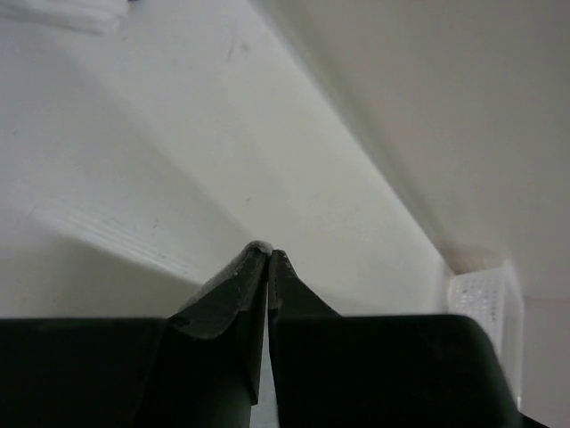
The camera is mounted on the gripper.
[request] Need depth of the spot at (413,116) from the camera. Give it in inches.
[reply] about 17.2 inches
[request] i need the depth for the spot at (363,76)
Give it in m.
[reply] about 0.408 metres
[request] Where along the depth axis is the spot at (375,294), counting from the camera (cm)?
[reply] about 49.3 centimetres
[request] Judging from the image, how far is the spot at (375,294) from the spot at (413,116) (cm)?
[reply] about 24.6 centimetres
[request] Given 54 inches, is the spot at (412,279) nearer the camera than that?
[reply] yes
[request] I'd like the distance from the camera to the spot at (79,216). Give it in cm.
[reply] about 22.1 centimetres
